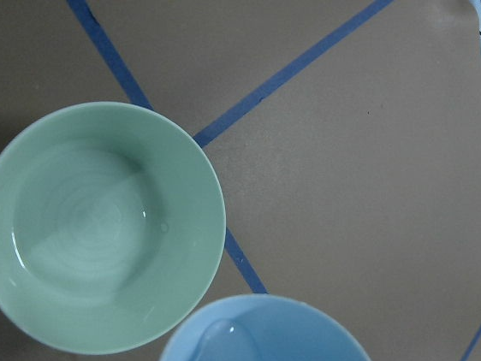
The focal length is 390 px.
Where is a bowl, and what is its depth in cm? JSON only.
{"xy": [101, 227], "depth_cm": 22.6}
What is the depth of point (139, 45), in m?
0.239
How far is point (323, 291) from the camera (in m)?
0.330
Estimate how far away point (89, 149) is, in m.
0.219
